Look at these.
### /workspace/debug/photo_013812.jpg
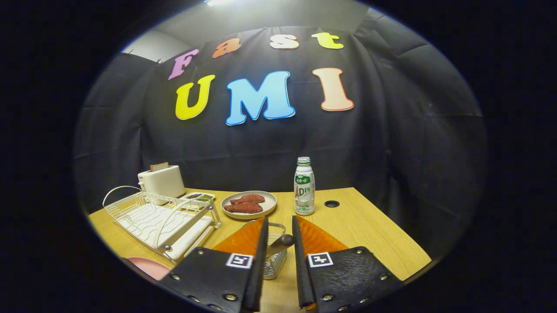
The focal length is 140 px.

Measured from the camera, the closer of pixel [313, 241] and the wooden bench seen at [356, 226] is pixel [313, 241].
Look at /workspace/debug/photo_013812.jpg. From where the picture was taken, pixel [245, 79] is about 60.9 centimetres away.
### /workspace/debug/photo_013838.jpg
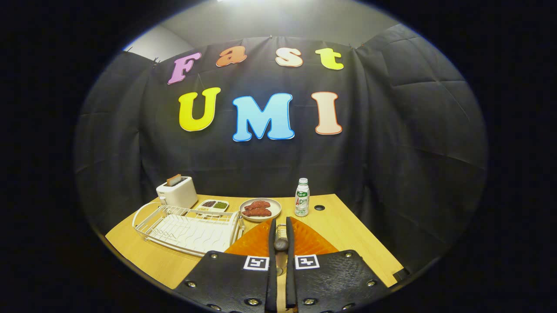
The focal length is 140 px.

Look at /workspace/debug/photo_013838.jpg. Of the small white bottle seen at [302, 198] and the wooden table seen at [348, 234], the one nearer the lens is the wooden table.
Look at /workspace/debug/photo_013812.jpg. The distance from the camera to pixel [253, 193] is 56.4 centimetres.
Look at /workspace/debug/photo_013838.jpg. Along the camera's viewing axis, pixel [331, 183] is 83.0 centimetres out.
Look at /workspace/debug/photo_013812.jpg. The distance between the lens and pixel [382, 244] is 19.4 centimetres.
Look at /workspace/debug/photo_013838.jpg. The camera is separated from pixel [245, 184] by 81.2 centimetres.
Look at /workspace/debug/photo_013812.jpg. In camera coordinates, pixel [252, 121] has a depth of 63.2 centimetres.
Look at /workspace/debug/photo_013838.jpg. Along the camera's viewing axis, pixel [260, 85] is 71.0 centimetres out.
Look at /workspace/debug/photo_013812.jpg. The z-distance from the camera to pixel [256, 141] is 64.2 centimetres.
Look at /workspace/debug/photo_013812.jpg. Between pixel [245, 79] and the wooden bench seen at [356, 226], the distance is 84.6 centimetres.
